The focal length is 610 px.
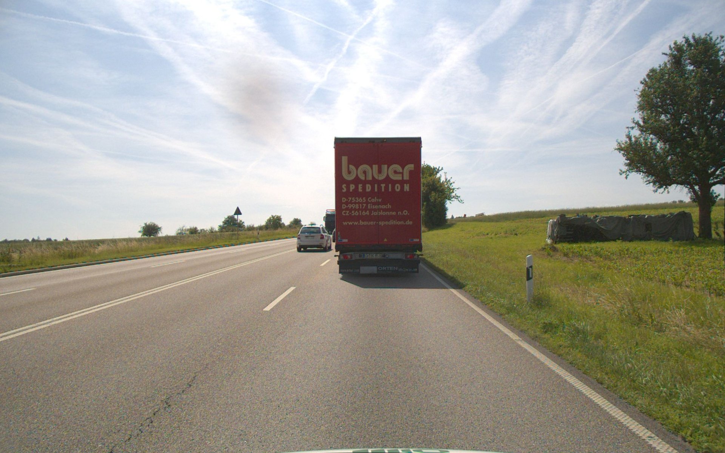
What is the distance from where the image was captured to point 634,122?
3698 centimetres

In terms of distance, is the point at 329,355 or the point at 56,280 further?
the point at 56,280

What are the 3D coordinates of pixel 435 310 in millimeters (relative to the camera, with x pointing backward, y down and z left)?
(-10962, 1504, -1210)

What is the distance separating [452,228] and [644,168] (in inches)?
1583

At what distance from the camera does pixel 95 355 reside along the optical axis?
23.7ft

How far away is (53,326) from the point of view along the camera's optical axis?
928cm

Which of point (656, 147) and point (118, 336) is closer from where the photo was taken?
point (118, 336)

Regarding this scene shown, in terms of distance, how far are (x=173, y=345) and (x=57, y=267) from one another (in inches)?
693

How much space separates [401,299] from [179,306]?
436 centimetres

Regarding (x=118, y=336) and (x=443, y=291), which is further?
(x=443, y=291)

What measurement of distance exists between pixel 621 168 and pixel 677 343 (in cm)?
3232

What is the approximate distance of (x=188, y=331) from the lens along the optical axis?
8867 millimetres

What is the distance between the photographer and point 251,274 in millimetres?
18999

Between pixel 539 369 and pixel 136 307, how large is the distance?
26.0 ft

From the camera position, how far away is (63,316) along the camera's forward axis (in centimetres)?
1024

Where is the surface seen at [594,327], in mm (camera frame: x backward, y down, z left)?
(-8705, 1429, -3227)

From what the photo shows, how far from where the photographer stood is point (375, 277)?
17.8 meters

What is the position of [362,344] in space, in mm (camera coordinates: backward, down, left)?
(-7876, 1494, 78)

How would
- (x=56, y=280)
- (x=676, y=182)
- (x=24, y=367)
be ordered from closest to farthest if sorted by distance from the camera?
1. (x=24, y=367)
2. (x=56, y=280)
3. (x=676, y=182)

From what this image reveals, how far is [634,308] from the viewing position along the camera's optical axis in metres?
10.2

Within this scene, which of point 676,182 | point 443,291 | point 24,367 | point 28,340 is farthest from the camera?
point 676,182

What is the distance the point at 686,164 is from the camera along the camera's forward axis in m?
36.4

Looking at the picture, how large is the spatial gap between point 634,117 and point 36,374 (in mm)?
37280
